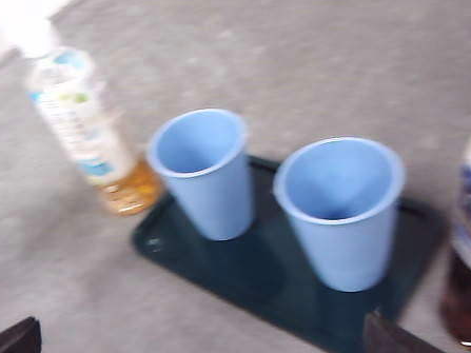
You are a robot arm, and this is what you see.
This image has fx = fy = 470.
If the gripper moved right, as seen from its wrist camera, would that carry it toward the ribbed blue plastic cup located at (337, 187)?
yes
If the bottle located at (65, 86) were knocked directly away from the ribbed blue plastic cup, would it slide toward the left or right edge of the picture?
left
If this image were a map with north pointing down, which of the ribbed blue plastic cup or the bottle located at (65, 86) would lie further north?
the ribbed blue plastic cup
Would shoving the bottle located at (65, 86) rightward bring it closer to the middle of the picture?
yes
